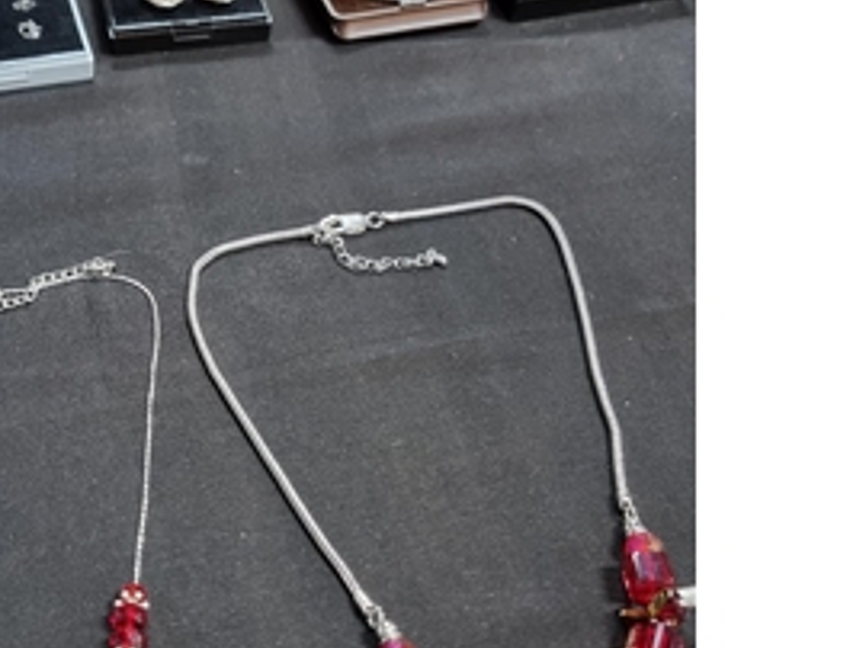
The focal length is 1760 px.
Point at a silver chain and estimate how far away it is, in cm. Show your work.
Position in the image: (399, 264)
Endpoints: (194, 335), (604, 376)
Size in the image = sqrt((604 - 194)**2 + (376 - 335)**2) = 412 px
True size ~ 13.4 cm
Distance = focal length * true size / size in the image = 1760 * 13.4 / 412 = 57.2 cm
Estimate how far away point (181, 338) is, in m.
0.551
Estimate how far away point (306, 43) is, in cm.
63.7
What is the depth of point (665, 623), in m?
0.485
